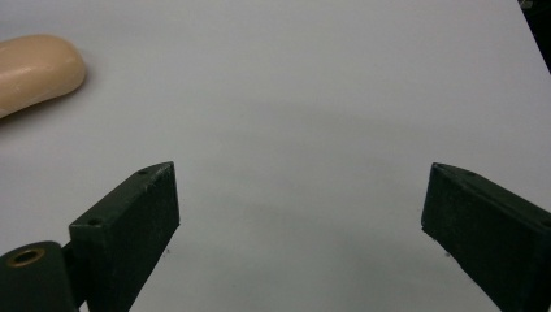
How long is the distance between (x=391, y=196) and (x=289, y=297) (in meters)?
0.067

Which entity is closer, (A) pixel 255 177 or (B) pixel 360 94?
(A) pixel 255 177

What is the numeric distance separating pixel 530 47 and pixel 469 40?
0.131 feet

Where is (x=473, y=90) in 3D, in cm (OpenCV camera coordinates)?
(12.5, -4.1, 17.6)

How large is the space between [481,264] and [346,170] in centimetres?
7.9

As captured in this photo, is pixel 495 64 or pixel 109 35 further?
pixel 109 35

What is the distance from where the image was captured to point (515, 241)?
0.061 metres

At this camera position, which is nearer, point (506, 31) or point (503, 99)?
point (503, 99)

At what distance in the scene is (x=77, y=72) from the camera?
6.78 inches

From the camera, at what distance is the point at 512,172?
0.468 feet

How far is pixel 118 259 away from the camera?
0.201ft

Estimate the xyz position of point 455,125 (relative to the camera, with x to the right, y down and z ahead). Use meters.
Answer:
(0.103, -0.017, 0.160)

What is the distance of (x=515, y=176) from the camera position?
141mm

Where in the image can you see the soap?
(35,69)

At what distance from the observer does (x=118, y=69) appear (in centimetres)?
19.3

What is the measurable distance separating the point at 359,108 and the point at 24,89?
0.625 feet

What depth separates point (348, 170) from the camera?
145 millimetres

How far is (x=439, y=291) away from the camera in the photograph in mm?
113
